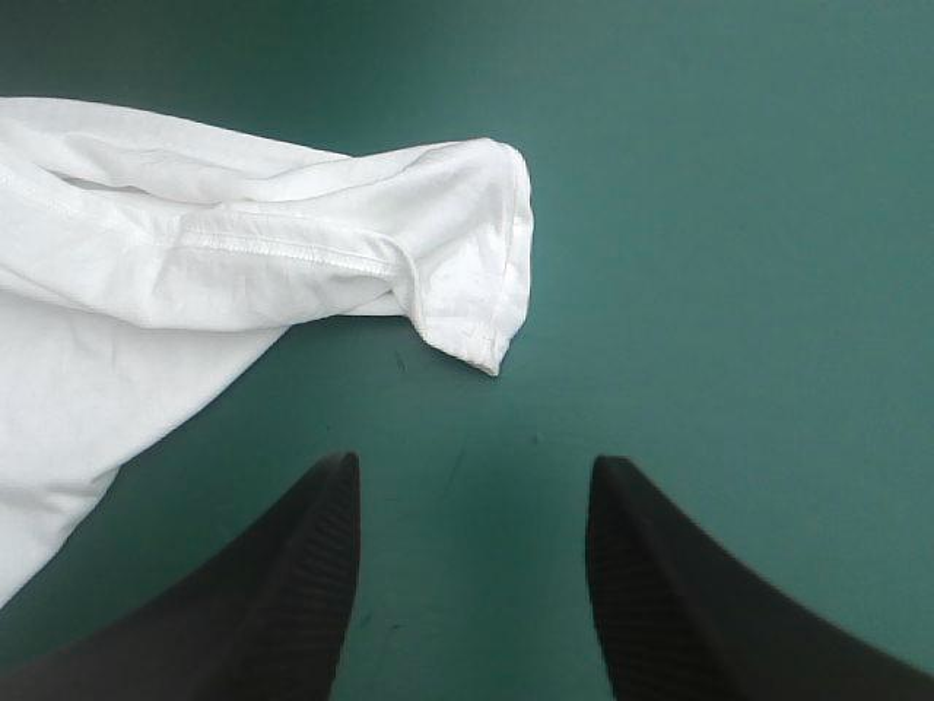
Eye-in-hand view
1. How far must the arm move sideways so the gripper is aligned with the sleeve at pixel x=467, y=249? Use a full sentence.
In the left-right direction, the sleeve at pixel x=467, y=249 is displaced from the claw by 0.001 m to the left.
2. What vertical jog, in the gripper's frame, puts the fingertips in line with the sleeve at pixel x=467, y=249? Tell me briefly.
You'd move 0.022 m down.
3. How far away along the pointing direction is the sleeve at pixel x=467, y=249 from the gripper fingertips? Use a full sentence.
Projected onto the approach axis, the distance from the fingertips to the sleeve at pixel x=467, y=249 comes to 0.244 m.
